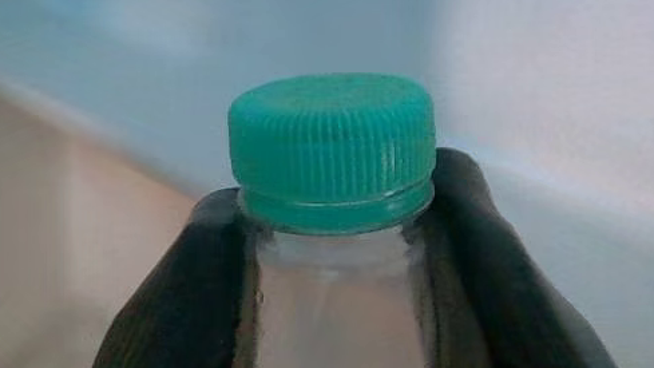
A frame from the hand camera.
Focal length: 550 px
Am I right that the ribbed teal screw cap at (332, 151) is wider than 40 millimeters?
no
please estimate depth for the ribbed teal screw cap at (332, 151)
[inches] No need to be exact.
3 inches from the camera.
